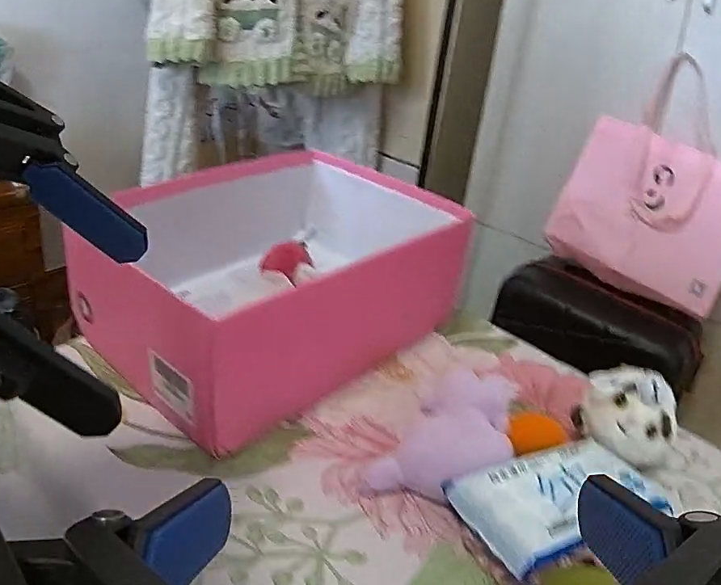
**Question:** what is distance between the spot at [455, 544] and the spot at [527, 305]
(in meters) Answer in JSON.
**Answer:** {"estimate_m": 0.694}

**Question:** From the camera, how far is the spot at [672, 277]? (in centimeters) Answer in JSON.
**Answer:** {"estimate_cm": 86.3}

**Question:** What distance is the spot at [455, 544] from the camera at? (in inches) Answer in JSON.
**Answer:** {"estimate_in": 13.2}

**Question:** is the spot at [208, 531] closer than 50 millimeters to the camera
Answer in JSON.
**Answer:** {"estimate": false}

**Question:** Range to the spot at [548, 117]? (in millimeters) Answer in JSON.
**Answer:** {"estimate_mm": 1072}

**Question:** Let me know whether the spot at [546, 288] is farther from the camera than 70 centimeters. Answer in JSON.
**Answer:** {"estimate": true}

